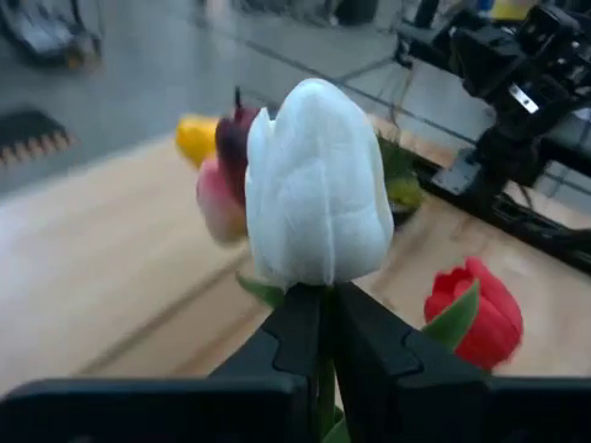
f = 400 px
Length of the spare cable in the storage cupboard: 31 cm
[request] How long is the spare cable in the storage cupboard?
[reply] The spare cable in the storage cupboard is 31 cm long.
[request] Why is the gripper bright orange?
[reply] It isn't orange; it's black.
[request] Distance from the white tulip at <317, 185> to pixel <4, 326>? A rough figure will do. Write numbers in words.
[reply] twenty-eight centimetres
[request] For this image, is the camera closer to the white tulip at <317, 185> or not, when compared with pixel <94, 166>?
[reply] yes
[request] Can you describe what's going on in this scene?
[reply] A black gripper is at the bottom of the view, with a white tulip upright at its fingers. More colourful tulips are on a light wooden surface beyond it, near some black mechanical equipment on the right. The background is a blurry grey floor with various objects on it.
[request] Give the depth of pixel <291, 363> relative to the camera. A rough figure will do. Write numbers in words.
[reply] six centimetres
[request] What's the depth of pixel <346, 247> in this frame? A rough figure will do. Write numbers in words.
[reply] nine centimetres
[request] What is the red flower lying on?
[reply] The wooden table.
